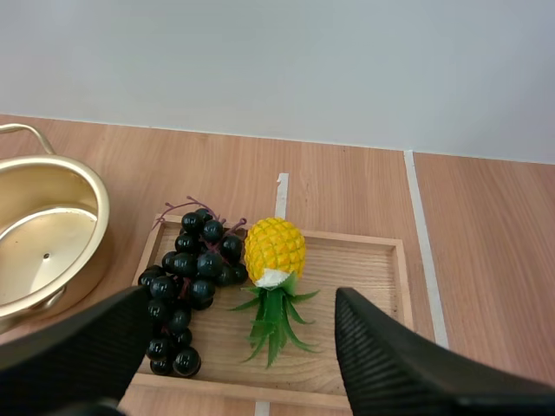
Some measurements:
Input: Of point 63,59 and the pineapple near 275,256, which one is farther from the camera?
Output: Point 63,59
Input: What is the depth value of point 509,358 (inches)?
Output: 12.4 inches
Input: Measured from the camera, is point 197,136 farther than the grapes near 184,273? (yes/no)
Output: Yes
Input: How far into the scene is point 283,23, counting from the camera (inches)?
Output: 12.8 inches
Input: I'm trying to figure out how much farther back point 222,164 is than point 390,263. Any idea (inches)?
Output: 3.0 inches
